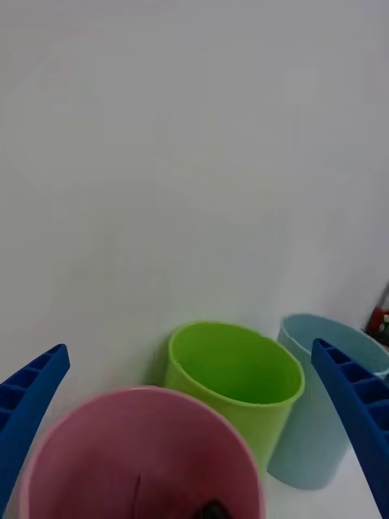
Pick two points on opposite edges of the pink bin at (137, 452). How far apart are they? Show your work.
Actual size ~ 15.9 cm
Edges: (36, 452), (249, 452)
Size in the image = 249 - 36 = 213 px
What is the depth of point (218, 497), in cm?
27.2
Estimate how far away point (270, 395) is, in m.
0.421
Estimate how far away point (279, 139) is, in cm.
41.2
